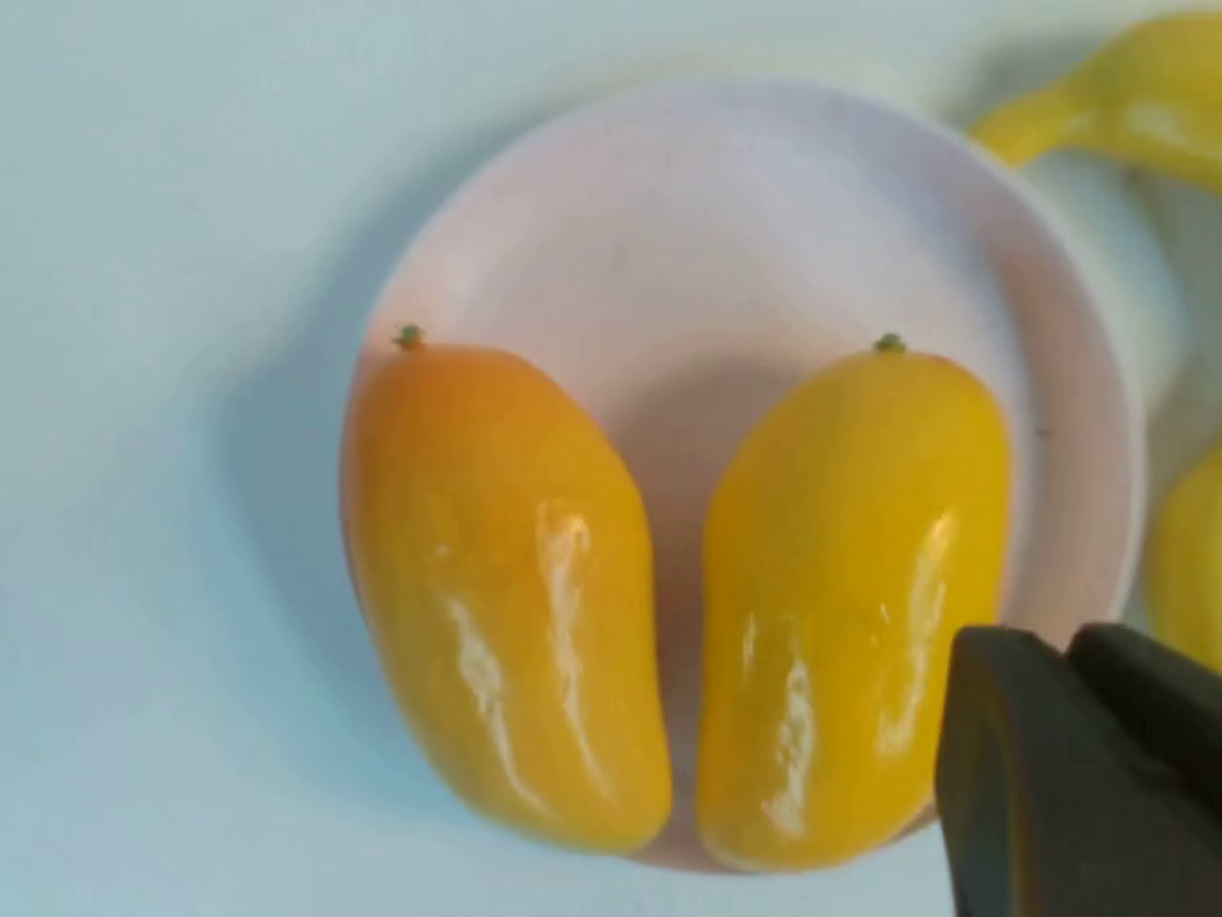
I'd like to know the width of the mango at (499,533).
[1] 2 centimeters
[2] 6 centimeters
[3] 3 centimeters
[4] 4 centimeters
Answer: [2]
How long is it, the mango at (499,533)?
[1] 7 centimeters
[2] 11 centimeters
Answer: [2]
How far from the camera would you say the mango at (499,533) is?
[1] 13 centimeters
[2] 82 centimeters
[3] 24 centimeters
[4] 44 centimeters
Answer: [3]
